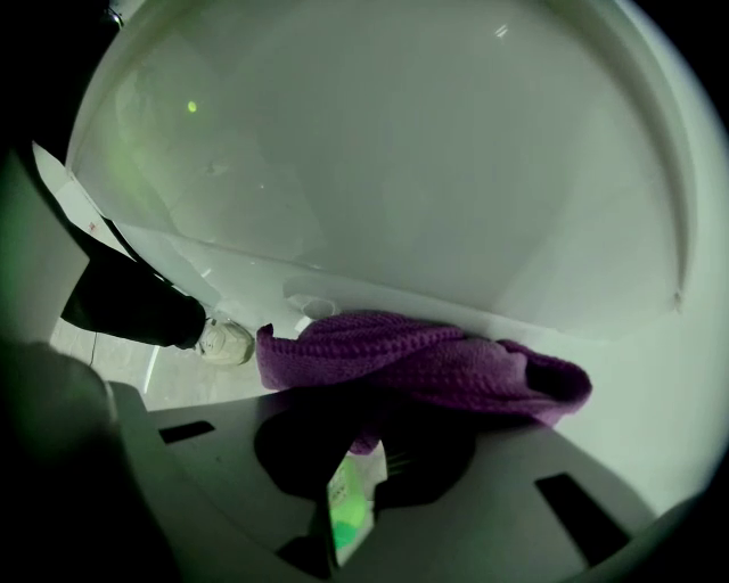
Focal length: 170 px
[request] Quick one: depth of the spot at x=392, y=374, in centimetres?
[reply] about 8.7 centimetres
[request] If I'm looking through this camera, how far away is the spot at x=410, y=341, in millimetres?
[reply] about 88 millimetres
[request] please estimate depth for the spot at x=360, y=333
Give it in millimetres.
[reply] about 94 millimetres
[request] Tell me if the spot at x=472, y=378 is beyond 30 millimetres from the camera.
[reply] yes
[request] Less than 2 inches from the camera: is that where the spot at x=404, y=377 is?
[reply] no
